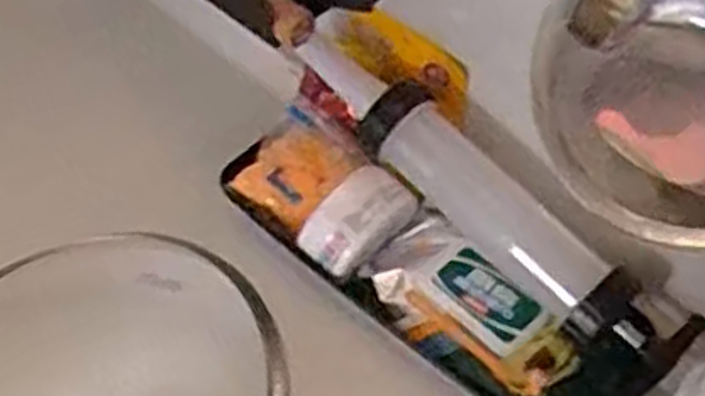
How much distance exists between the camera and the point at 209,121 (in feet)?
3.444

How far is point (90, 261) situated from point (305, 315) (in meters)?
0.230

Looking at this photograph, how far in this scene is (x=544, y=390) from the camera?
2.418 feet

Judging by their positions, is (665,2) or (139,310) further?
(139,310)

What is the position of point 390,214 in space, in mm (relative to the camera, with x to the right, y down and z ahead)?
(28, 13, 775)

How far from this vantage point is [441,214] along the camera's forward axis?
828 millimetres

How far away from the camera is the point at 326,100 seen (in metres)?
0.848

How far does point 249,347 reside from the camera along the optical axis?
0.710 m

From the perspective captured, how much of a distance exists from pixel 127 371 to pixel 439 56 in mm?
333

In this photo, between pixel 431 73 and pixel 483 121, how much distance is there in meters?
0.055

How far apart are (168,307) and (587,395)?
0.306 metres

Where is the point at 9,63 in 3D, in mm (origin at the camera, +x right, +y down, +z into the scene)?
(-367, -142, 1132)

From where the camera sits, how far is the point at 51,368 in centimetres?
75.7

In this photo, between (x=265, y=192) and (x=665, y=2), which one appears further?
(x=265, y=192)

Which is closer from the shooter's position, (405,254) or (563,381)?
(563,381)

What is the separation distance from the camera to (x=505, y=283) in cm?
79.2

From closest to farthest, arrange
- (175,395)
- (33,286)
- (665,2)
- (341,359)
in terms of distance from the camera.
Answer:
(665,2) → (175,395) → (33,286) → (341,359)

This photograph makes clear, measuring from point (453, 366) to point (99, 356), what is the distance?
261mm

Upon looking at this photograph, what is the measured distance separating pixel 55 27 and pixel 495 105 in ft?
1.698

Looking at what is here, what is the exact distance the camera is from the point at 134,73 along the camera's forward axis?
1.105m

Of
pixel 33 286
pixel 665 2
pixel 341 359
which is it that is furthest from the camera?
pixel 341 359

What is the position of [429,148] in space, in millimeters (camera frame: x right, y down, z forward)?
(59, -37, 802)

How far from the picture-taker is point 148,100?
111.4cm
